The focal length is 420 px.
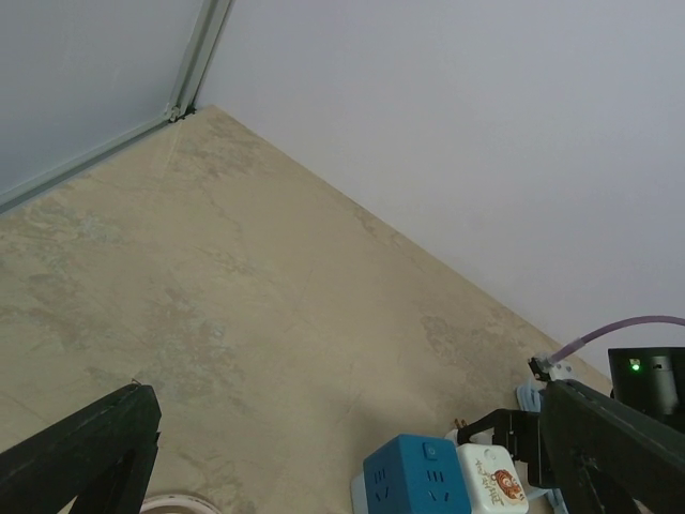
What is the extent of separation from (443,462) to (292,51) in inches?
22.05

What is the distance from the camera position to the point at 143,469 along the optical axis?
3.51 inches

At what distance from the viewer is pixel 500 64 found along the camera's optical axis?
55.3 cm

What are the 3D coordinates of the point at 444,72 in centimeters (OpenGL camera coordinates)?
(13.9, 25.7, -57.5)

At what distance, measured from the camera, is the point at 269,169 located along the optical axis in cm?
64.3

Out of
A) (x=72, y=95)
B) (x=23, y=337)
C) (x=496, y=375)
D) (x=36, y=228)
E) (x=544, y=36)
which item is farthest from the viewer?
(x=496, y=375)

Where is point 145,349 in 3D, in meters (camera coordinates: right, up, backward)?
(-0.172, -0.079, -0.359)

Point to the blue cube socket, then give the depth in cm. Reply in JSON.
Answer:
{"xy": [412, 485], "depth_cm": 31.5}

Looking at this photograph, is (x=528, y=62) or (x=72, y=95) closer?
(x=72, y=95)

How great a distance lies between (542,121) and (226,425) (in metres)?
0.552

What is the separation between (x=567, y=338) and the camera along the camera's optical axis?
0.778 meters

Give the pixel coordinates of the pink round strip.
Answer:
(178, 503)

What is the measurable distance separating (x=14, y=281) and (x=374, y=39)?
505mm

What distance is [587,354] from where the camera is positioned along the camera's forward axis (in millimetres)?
788

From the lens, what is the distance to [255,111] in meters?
0.670

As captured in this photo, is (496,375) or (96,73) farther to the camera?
(496,375)

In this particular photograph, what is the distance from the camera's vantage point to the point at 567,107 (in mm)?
563

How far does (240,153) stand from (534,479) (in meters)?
0.550

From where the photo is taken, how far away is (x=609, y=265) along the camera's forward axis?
67.6 centimetres
